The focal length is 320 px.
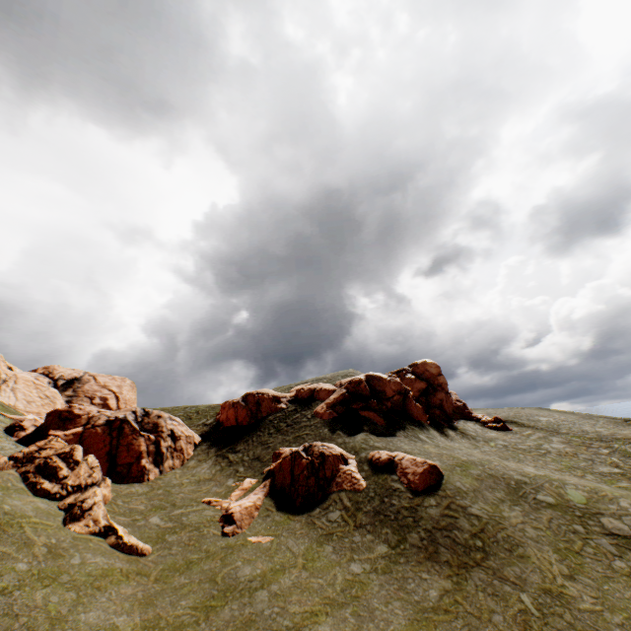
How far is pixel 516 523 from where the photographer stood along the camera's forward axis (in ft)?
58.5

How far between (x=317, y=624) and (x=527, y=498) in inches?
613

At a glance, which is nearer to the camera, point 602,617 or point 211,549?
point 602,617

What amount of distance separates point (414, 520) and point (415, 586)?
3.86 metres

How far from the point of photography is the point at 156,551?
16.7 m

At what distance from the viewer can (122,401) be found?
56062 mm

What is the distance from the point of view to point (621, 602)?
532 inches

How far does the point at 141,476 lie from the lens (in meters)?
25.0

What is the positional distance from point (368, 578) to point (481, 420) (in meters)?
30.3

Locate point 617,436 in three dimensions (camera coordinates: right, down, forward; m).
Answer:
(44.09, 17.62, 46.03)

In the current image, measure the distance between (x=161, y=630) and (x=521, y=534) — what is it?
17.7 m

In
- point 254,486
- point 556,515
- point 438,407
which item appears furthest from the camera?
point 438,407

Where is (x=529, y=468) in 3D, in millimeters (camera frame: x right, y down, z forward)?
(17544, 12543, 25812)

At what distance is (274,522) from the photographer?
19.7 m

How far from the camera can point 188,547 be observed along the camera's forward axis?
17.1 meters

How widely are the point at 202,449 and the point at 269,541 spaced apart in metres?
15.6

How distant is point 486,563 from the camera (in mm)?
15422

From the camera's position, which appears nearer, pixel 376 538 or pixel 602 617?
pixel 602 617

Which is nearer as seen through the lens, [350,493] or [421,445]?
[350,493]

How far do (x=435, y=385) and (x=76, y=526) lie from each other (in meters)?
37.0

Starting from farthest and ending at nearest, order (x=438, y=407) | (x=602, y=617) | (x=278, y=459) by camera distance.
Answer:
(x=438, y=407)
(x=278, y=459)
(x=602, y=617)

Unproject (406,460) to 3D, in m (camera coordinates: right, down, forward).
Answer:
(6.48, 10.33, 22.41)

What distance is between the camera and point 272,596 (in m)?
14.0
